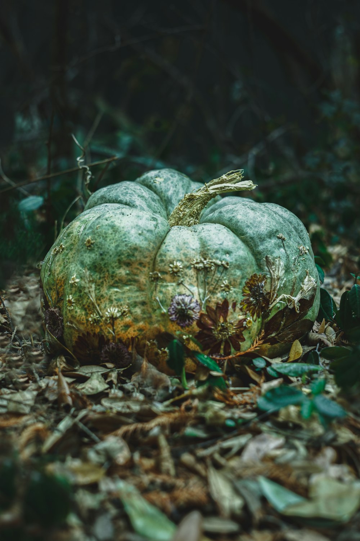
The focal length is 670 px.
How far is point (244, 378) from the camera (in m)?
0.74
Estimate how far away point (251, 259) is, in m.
0.77
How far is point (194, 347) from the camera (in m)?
0.74
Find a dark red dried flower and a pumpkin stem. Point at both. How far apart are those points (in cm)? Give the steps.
Dark red dried flower: pixel (219, 330), depth ~ 73.3 cm
Pumpkin stem: pixel (206, 195), depth ~ 82.7 cm
Difference across the image ~ 15.7 cm
Depth difference = 82.7 - 73.3 = 9.4 cm
Straight-line distance = sqrt(difference across the image**2 + depth difference**2) = sqrt(15.7**2 + 9.4**2) = 18.3 cm
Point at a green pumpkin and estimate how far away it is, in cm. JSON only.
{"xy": [181, 268], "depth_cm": 74.3}
